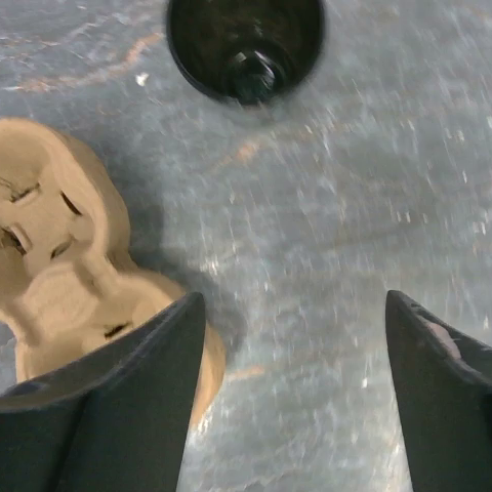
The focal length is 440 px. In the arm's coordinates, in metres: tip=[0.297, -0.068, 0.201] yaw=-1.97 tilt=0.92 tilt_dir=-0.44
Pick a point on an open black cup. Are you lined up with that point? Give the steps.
Open black cup: pixel (245, 42)
Where the gripper would land if lowered vertically: (284, 281)
Offset right in the image ≈ -0.026 m
Offset up in the image ≈ 0.164 m
Image right, in the arm's axes = (cos(yaw), sin(yaw)) = (cos(-1.97), sin(-1.97)) = (-0.389, -0.921)
Image up, in the arm's axes = (-sin(yaw), cos(yaw)) = (0.921, -0.389)
Move = offset right × image right + offset up × image up = -0.026 × (-0.389, -0.921) + 0.164 × (0.921, -0.389) = (0.161, -0.040) m
Goal = tip + move = (0.297, -0.068) + (0.161, -0.040) = (0.458, -0.108) m
Distance to move = √(0.161² + (-0.040)²) = 0.166 m
Lined up (within 0.02 m)? 0.166 ≥ 0.02, so no
